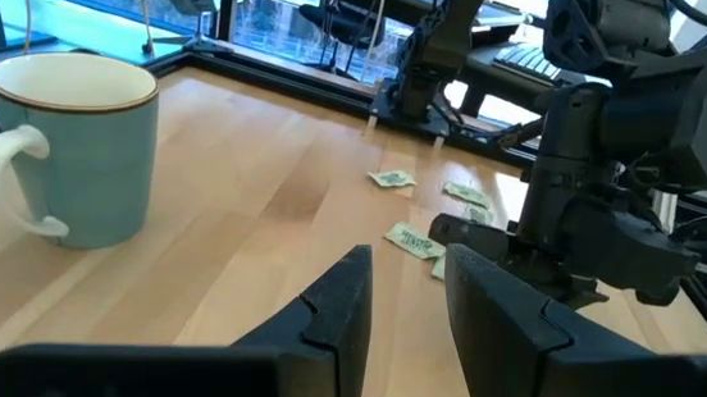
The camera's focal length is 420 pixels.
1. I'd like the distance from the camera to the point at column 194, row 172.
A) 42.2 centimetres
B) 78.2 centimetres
A
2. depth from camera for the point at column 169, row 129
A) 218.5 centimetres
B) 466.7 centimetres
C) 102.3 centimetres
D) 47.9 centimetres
D
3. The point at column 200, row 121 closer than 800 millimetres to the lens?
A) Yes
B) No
A
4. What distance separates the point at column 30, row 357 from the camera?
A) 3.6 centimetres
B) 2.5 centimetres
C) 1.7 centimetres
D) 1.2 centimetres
A
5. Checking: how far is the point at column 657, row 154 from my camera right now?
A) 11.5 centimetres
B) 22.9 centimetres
B
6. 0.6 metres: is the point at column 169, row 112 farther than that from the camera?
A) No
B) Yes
A
